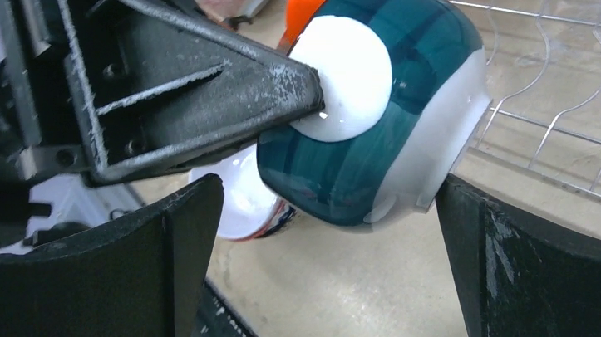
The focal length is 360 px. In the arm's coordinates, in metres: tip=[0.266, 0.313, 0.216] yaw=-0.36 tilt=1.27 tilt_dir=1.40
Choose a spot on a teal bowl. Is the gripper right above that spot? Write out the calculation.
Teal bowl: pixel (356, 163)
Where the gripper would land: (328, 180)
Offset right in the image ≈ 0.026 m
Offset up in the image ≈ -0.002 m
Image right, in the arm's axes = (cos(yaw), sin(yaw)) = (cos(-0.36), sin(-0.36)) = (0.936, -0.352)
Image up, in the arm's axes = (-sin(yaw), cos(yaw)) = (0.352, 0.936)
Move = offset right · image right + offset up · image up = 0.026 · (0.936, -0.352) + (-0.002) · (0.352, 0.936) = (0.024, -0.011) m
Target = tip + move = (0.266, 0.313) + (0.024, -0.011) = (0.290, 0.302) m
Distance to move = √(0.024² + (-0.011)²) = 0.026 m
Lined up (within 0.02 m)? 0.026 ≥ 0.02, so no
